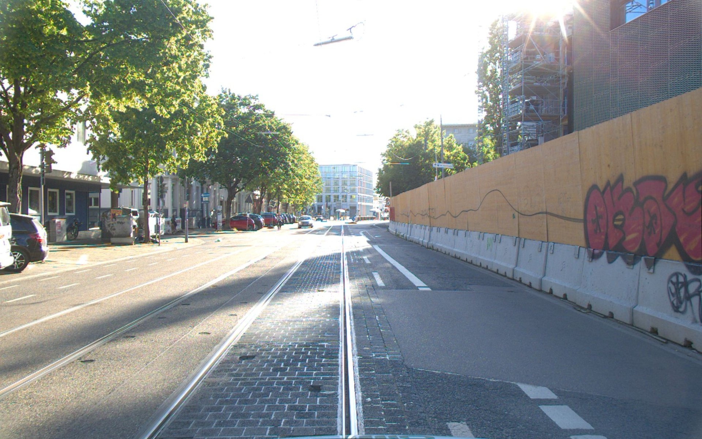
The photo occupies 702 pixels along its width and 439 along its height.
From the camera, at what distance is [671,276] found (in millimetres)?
7924

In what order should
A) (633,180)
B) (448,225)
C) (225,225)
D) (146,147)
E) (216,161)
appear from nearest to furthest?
(633,180) < (448,225) < (146,147) < (216,161) < (225,225)

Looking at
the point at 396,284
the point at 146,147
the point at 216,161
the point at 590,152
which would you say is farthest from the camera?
the point at 216,161

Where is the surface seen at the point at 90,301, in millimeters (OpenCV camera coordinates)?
(-4839, 1480, 10706)

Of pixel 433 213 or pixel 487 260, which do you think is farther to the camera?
pixel 433 213

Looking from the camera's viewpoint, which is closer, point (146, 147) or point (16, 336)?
point (16, 336)

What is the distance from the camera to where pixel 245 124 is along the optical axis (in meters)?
49.9

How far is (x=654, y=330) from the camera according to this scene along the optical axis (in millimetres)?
8146

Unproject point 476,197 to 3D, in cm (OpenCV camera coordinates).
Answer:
(394, -57, 1943)

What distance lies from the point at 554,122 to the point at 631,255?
3926 cm

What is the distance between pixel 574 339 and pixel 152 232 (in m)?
30.2

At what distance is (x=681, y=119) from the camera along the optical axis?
24.5ft

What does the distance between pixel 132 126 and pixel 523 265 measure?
20539 mm

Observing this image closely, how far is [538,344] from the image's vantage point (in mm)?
7394

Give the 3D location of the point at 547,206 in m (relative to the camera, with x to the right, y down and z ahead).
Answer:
(4.11, -0.20, 12.71)

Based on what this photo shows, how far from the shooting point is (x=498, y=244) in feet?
54.7

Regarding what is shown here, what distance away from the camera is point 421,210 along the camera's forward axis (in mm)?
32961

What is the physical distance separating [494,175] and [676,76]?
70.6 feet

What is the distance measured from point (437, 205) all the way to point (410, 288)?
15054mm

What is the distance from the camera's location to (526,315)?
371 inches

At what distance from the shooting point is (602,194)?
9.98m

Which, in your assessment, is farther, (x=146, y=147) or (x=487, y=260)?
(x=146, y=147)

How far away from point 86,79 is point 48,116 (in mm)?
2755
